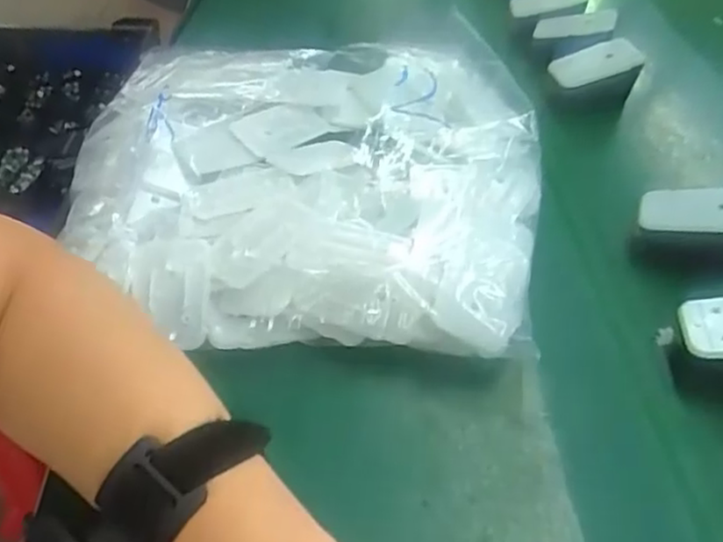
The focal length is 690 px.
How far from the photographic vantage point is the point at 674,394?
0.39 m

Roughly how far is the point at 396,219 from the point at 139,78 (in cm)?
25.6

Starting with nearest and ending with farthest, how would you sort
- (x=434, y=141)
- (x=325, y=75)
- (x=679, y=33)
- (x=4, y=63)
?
(x=434, y=141) < (x=325, y=75) < (x=4, y=63) < (x=679, y=33)

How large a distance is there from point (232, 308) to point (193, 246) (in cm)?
4.4

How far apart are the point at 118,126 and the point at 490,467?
1.077 ft

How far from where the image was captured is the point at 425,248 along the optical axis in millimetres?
388

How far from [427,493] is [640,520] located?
0.314 feet

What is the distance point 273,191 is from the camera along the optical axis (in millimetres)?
435

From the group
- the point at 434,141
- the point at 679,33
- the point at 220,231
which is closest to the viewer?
the point at 220,231

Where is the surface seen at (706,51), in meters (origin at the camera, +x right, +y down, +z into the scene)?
(0.565, -0.363, 1.197)

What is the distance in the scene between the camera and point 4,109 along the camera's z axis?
0.78 meters

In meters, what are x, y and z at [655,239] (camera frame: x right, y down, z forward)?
(0.180, -0.019, 0.445)

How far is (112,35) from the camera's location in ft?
2.90

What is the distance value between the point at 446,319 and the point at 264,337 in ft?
0.32

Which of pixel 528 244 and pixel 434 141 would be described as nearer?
pixel 528 244

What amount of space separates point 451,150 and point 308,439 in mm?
215

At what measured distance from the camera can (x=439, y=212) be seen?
0.41 meters

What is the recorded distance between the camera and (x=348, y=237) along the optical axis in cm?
39.5

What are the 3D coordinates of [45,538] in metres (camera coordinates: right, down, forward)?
(-0.125, 0.106, 0.262)

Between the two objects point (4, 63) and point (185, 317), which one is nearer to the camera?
point (185, 317)

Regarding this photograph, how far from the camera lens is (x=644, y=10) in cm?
122.8

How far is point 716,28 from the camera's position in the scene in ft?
3.74

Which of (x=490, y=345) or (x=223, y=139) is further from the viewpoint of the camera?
(x=223, y=139)
